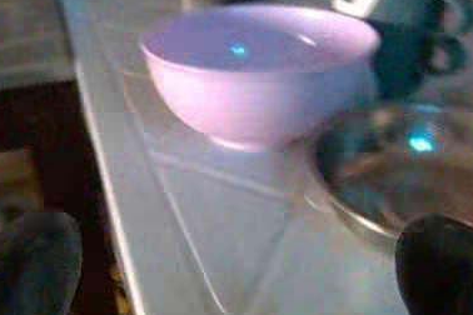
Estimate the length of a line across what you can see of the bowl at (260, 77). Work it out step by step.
True size ≈ 12.8 cm
Endpoints: (152, 77), (368, 77)
Apparent size = 368 - 152 = 216 px
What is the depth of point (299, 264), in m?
0.242
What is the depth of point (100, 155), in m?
0.335
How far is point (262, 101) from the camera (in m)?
0.273
